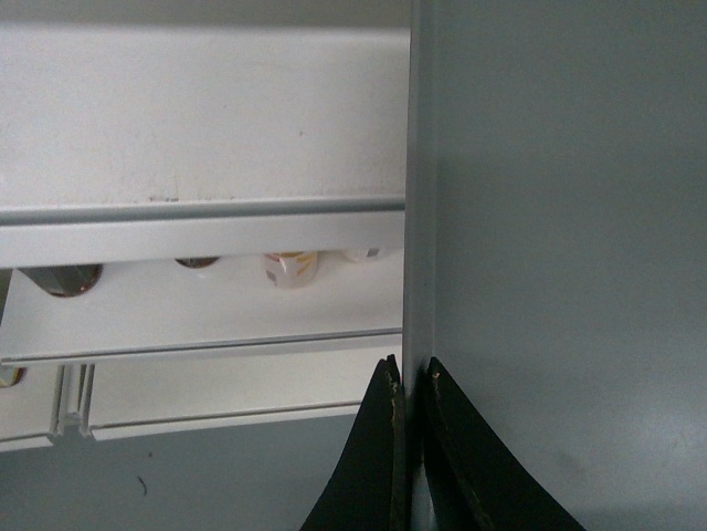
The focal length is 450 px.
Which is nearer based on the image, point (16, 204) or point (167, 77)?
point (16, 204)

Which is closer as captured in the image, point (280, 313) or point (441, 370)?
point (441, 370)

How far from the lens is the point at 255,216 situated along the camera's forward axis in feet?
0.788

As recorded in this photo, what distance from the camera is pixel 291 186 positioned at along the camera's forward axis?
0.802 ft

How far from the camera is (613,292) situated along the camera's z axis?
0.368ft

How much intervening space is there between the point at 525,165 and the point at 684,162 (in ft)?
0.168

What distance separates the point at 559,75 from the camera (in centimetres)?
12.8

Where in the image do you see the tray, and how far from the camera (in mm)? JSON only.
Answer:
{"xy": [552, 278], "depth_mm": 112}

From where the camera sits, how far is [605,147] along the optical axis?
0.123m

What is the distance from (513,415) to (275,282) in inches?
17.17

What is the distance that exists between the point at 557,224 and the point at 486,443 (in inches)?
2.62

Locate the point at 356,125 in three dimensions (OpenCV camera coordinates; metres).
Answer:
(-0.006, -0.089, 0.264)

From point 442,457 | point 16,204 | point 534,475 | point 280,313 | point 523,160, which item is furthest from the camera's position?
point 280,313

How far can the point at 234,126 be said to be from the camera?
0.258 meters

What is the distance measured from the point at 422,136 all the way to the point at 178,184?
169 millimetres

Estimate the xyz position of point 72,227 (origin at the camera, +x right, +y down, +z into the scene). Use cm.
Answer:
(-15.1, -2.4, 22.7)

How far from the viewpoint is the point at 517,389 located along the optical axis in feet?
0.348

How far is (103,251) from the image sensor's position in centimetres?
24.1
